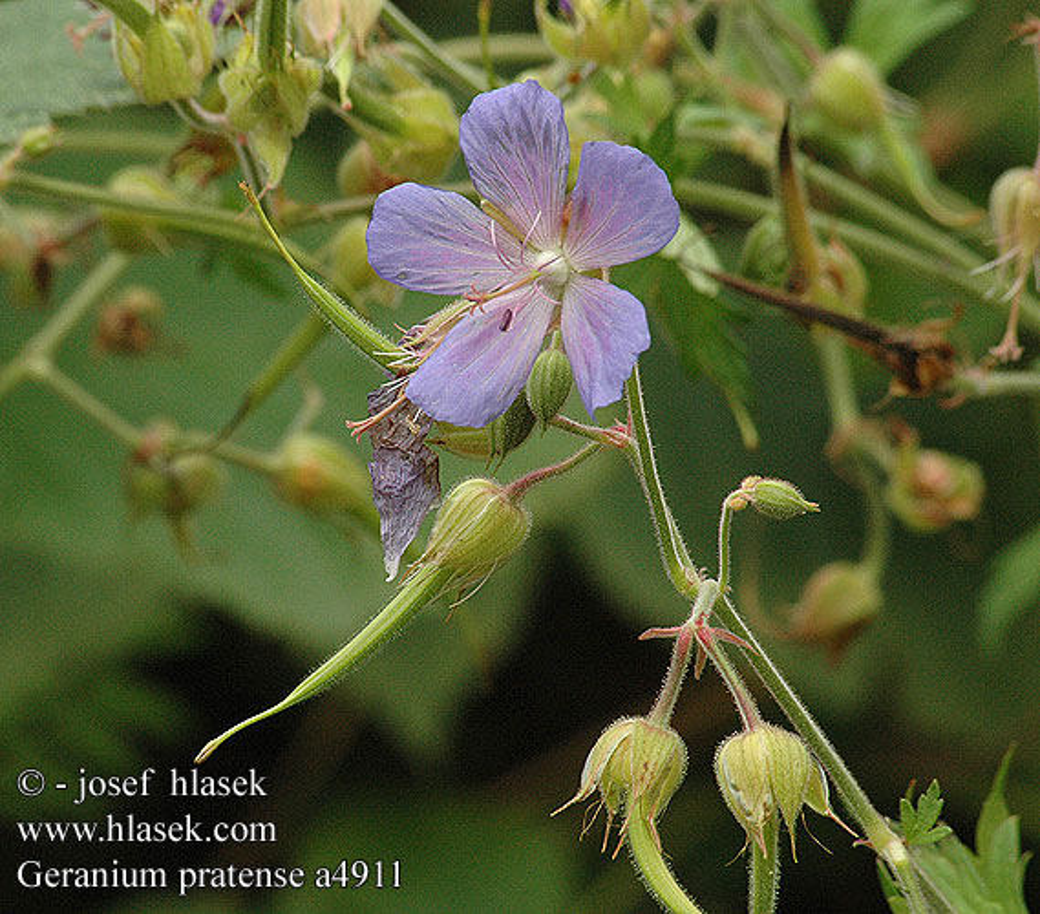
1. Depth to the flower petal at (520, 156), please. (in centimeters) Just the number.
25
2. In three-dimensional space, how far apart are the purple flower at (525, 256) and the seed pod at (476, 531), in centimeters? Just the number.
4
3. How far from the camera would you say the purple flower at (525, 256) is, in centimeters? Just the number.
25
4. Quick one: the seed pod at (476, 531) nearer the lens than the surface at (297, 461)? Write 1 for yes and 0 for no.
1
5. From where the camera stands, is the green stem at (814, 737) or the surface at (1022, 196) closer?
green stem at (814, 737)
